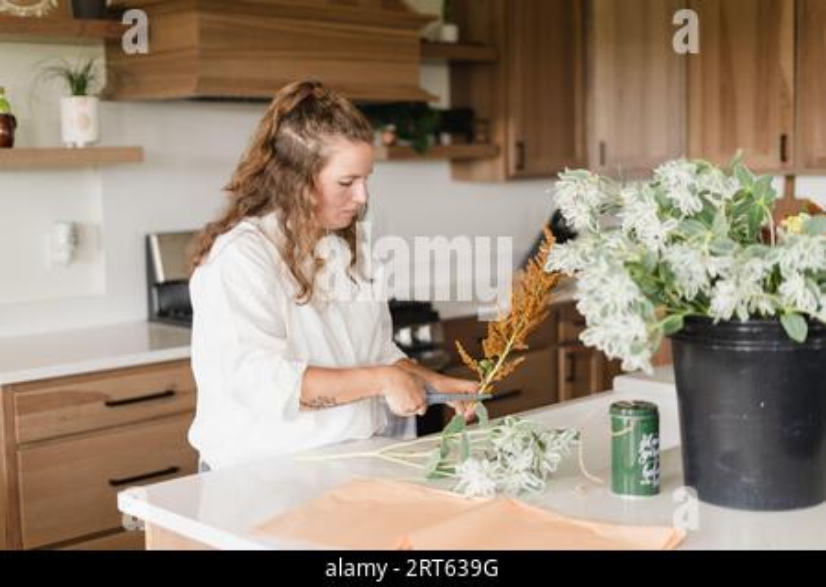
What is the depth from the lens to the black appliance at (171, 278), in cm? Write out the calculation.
Opposite edges: (171, 231), (165, 323)
Physical size parallel to the image plane: about 31.7 cm
Size in the image = sqrt((171 - 165)^2 + (323 - 231)^2) = 92 px
Focal length: about 1190 px
Distance from the camera = focal length * physical size / size in the image = 1190 * 31.7 / 92 = 410.0 cm
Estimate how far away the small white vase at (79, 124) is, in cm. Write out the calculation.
Opposite edges: (79, 95), (79, 146)
Physical size parallel to the image plane: about 16.1 cm
Size in the image = 146 - 95 = 51 px
Distance from the camera = focal length * physical size / size in the image = 1190 * 16.1 / 51 = 375.7 cm
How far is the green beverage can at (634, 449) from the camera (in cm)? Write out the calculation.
Opposite edges: (634, 400), (634, 496)
Physical size parallel to the image plane: about 14.2 cm
Size in the image = 496 - 400 = 96 px
Distance from the camera = focal length * physical size / size in the image = 1190 * 14.2 / 96 = 176.0 cm
